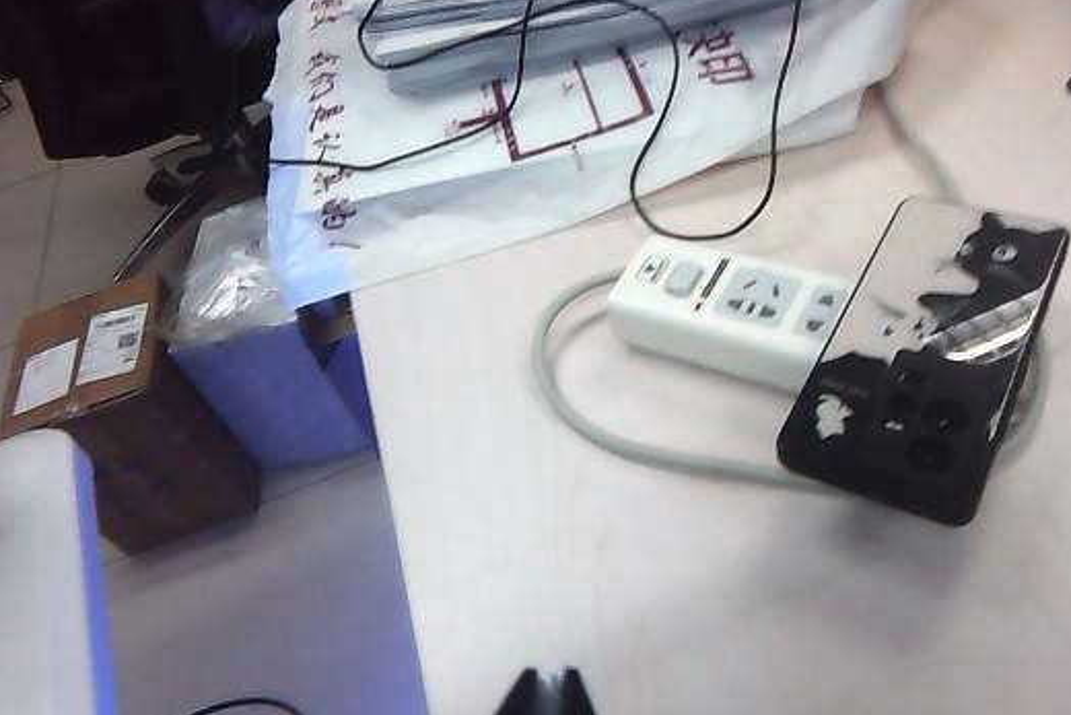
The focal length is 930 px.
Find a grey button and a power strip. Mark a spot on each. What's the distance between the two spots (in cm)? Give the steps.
Grey button: pixel (686, 277), depth: about 47.4 cm
Power strip: pixel (736, 314), depth: about 45.2 cm
Gap across the image: about 2.9 cm
Depth gap = 47.4 - 45.2 = 2.2 cm
Distance = sqrt(gap across the image^2 + depth gap^2) = sqrt(2.9^2 + 2.2^2) = 3.6 cm
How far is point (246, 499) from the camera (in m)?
1.492
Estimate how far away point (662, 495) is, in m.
0.430
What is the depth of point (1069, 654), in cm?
35.2
